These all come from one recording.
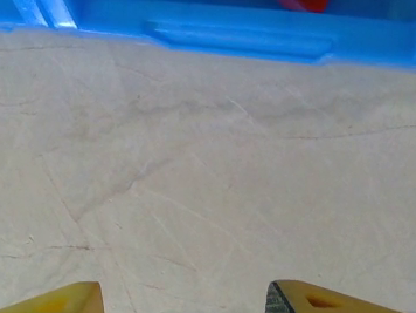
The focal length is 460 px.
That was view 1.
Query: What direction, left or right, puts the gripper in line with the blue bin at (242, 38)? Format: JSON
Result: {"answer": "right"}
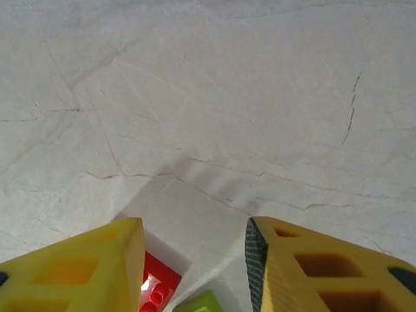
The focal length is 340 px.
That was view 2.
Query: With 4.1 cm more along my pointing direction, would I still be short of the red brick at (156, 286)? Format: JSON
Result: {"answer": true}
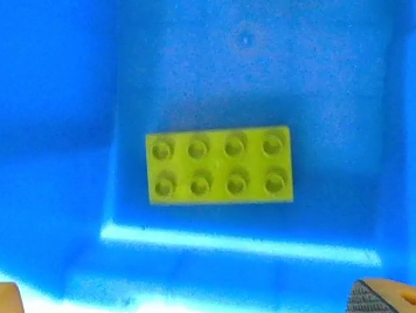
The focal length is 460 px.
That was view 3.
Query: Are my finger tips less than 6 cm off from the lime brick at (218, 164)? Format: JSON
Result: {"answer": false}
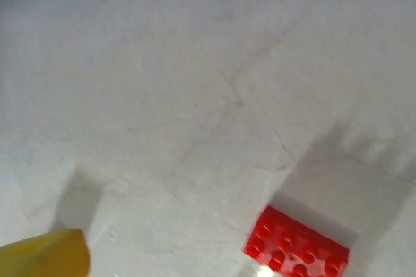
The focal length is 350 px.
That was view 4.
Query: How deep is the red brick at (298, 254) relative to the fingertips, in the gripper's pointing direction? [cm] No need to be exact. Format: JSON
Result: {"answer_cm": 9}
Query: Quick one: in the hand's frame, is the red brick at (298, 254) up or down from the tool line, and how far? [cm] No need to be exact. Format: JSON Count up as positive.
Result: {"up_cm": -11}
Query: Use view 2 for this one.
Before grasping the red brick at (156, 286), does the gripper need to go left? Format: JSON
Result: {"answer": true}
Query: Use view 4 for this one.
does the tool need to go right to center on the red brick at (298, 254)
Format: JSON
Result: {"answer": true}
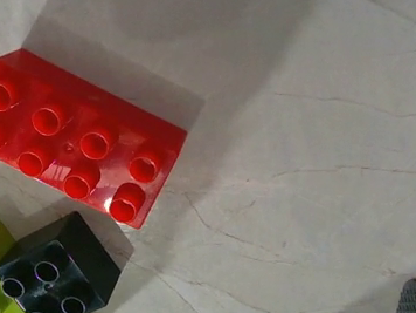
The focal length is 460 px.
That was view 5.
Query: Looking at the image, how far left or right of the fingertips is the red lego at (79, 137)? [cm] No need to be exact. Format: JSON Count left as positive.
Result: {"left_cm": 3}
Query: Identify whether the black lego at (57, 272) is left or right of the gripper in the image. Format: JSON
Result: {"answer": "left"}
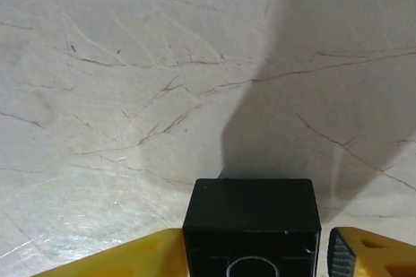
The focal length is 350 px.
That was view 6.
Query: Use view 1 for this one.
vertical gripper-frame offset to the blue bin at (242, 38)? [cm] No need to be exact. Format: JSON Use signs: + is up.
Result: {"up_cm": 3}
